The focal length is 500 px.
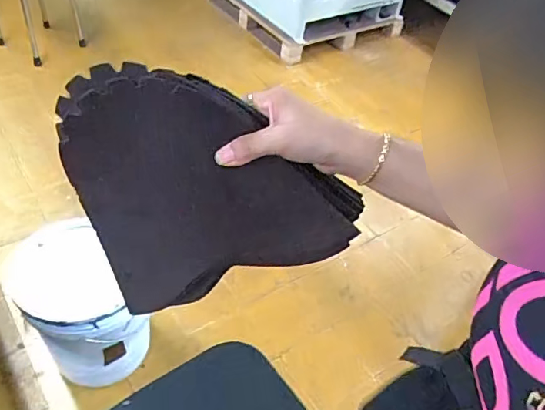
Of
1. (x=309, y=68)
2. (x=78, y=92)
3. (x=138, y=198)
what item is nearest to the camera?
(x=78, y=92)

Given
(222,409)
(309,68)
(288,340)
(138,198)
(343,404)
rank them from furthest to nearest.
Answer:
(309,68) → (288,340) → (343,404) → (222,409) → (138,198)

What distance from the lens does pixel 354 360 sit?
1.50m

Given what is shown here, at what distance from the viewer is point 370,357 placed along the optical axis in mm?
1501

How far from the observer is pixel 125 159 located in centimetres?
43.2

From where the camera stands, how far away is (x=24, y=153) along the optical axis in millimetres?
1721

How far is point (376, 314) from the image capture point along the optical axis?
1638 millimetres

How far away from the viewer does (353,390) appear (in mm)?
1409

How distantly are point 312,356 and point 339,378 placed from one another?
110 mm

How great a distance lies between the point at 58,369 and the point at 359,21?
2.21m

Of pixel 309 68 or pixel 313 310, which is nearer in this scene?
pixel 313 310

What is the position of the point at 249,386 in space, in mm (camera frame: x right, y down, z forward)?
(-42, 327, 899)

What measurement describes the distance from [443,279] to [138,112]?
1539 mm

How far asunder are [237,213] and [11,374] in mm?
1189

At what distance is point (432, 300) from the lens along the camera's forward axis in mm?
1674

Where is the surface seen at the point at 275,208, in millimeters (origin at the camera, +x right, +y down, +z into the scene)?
(2, 3, 457)

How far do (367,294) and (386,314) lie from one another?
93 millimetres

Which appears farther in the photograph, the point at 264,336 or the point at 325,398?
the point at 264,336

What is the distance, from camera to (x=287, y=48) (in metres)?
2.53

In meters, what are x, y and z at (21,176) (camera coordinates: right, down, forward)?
(-0.845, -0.097, 1.674)

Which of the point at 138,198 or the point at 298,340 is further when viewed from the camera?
the point at 298,340

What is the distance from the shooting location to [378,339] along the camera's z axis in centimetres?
155.7

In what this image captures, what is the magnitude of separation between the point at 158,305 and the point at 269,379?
0.46m
